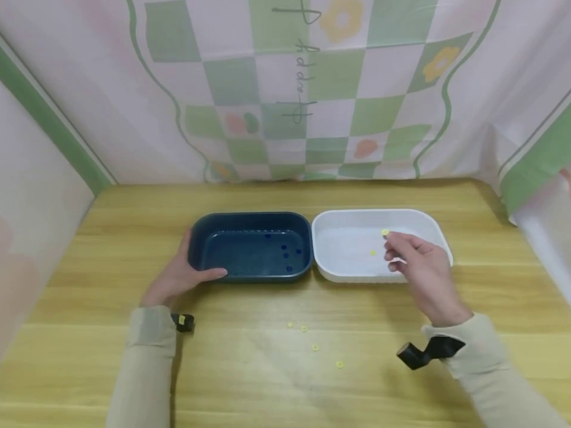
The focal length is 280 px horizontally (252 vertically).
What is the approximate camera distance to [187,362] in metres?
0.473

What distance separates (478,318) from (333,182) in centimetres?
48.0

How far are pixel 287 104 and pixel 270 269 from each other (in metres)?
0.358

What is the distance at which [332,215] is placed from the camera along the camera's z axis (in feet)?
1.938

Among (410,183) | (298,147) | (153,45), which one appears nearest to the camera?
(153,45)

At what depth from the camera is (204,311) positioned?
531 mm

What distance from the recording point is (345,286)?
568mm

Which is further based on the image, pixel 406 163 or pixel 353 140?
pixel 406 163

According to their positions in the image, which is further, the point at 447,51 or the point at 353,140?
the point at 353,140

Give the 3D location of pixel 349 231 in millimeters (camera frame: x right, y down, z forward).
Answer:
(129, 40, 592)

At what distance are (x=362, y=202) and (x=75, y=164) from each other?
71.7 cm

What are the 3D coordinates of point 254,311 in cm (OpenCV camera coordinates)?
(-5.9, 20.4, 53.1)

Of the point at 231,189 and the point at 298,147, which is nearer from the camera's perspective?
the point at 298,147

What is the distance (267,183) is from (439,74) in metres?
0.439

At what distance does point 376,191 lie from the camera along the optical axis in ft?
2.421

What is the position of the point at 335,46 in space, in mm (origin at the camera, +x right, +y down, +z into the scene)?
(73, -276, 425)

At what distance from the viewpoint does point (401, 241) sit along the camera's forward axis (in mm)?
426

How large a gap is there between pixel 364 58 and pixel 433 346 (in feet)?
1.504

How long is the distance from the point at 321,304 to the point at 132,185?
0.605 m

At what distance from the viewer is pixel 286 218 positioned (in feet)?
2.089

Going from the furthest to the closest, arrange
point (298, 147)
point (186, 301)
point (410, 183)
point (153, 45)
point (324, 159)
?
1. point (410, 183)
2. point (324, 159)
3. point (298, 147)
4. point (186, 301)
5. point (153, 45)

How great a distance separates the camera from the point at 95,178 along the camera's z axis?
0.720 m

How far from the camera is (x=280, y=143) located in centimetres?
59.7
